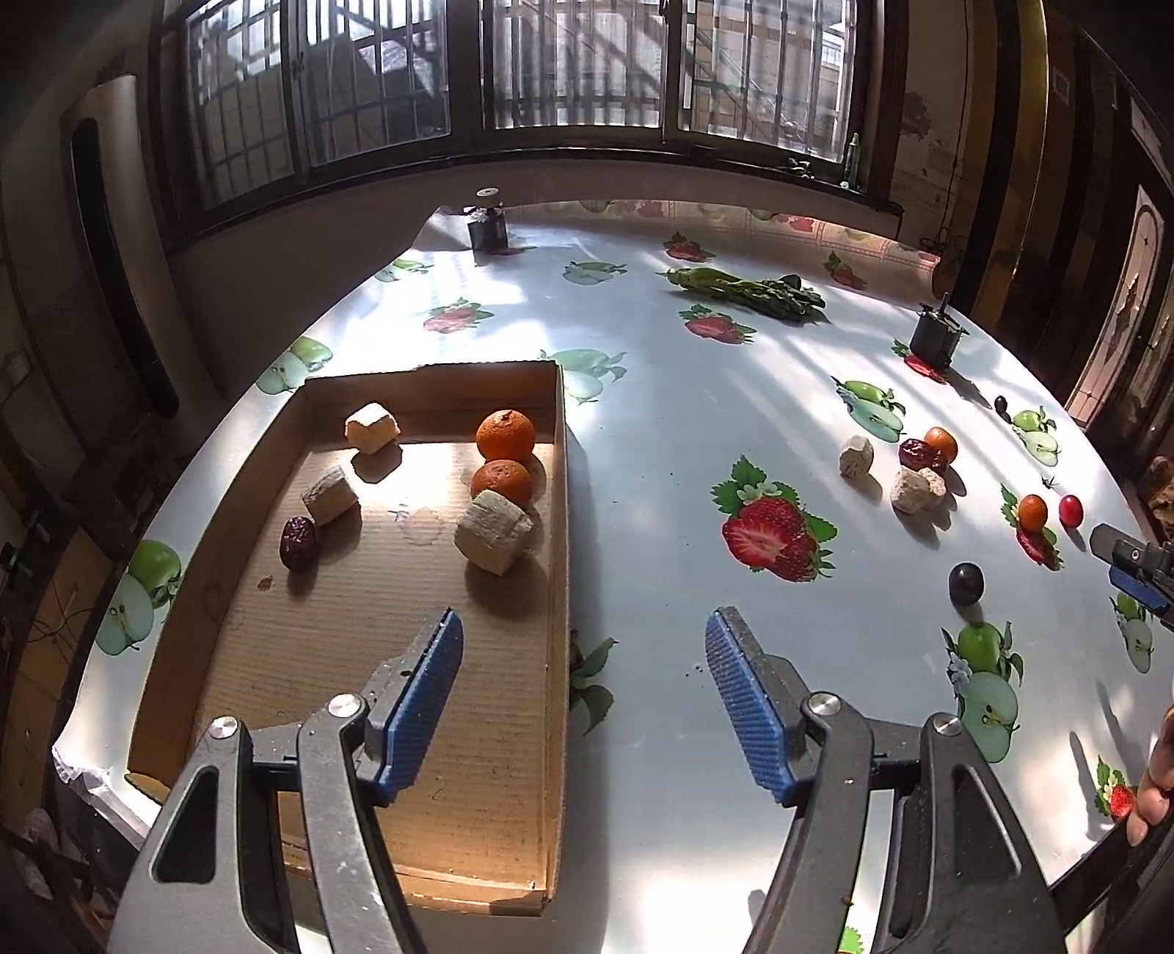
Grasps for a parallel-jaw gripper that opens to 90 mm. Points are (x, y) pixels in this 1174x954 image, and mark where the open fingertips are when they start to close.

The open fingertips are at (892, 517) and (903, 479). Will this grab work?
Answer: Yes

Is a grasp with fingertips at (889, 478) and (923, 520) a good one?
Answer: Yes

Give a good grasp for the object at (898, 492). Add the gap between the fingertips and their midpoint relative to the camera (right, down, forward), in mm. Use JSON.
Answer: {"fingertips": [[881, 488], [925, 515]], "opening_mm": 39, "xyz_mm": [215, 5, 249]}

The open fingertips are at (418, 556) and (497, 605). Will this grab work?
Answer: No

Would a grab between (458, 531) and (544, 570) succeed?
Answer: Yes

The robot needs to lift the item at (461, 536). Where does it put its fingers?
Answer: [[448, 525], [555, 585]]

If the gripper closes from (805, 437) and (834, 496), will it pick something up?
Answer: No

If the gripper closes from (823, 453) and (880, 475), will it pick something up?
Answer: Yes

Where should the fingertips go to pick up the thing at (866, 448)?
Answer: [[828, 448], [880, 479]]

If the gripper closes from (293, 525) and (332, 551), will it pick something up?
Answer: Yes

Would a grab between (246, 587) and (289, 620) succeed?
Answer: No

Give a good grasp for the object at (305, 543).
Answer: [[286, 514], [351, 548]]

